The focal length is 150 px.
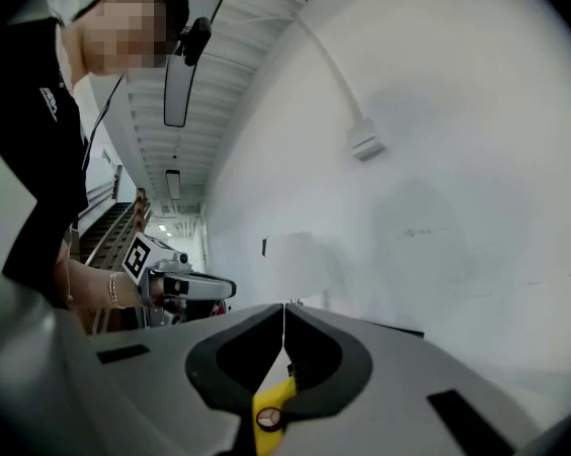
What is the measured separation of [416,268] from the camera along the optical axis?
0.936 ft

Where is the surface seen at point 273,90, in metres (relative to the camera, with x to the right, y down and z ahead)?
(-0.075, -0.876, 0.769)

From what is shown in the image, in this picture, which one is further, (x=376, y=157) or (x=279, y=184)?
(x=279, y=184)

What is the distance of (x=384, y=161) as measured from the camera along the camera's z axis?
340 millimetres

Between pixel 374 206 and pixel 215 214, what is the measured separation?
2.261m

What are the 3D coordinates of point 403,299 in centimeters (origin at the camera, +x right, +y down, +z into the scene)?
(29.9, 18.2, 30.5)

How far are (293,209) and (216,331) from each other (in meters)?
0.622

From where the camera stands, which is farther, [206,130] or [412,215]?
[206,130]

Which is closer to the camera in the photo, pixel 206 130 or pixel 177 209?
pixel 206 130

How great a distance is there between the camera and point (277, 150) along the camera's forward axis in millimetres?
751

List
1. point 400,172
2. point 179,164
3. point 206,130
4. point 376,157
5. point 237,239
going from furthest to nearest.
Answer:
point 179,164, point 206,130, point 237,239, point 376,157, point 400,172

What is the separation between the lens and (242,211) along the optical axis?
1200mm

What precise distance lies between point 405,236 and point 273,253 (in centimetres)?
34.3

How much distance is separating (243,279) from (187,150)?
2.176m

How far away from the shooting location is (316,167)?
542 mm

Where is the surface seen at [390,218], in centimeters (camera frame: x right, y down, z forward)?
(26.6, -2.4, 34.0)

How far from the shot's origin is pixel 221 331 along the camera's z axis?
0.200ft

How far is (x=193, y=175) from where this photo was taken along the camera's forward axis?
9.140ft

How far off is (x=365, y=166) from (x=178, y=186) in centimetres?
299.9

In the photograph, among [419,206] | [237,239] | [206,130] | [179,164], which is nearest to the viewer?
[419,206]

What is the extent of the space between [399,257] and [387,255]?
32 mm

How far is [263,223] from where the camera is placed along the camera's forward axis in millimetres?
898

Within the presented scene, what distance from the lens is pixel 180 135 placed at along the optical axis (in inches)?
65.51
